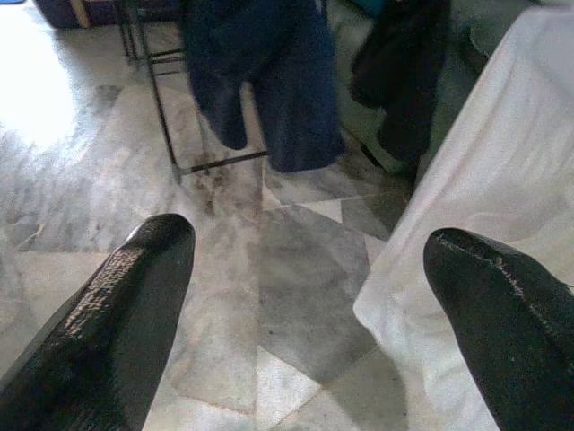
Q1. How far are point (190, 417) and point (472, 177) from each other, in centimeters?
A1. They're about 66.3 cm apart.

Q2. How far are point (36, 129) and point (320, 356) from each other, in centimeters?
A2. They're about 120.3 cm apart.

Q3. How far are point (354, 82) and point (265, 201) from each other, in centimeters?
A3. They're about 44.7 cm apart.

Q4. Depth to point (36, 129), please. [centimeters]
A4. The camera is 125.3 cm from point (36, 129).

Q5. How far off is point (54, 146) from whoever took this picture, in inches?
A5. Depth: 47.3 in.

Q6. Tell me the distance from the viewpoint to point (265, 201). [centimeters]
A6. Estimated at 110.8 cm.

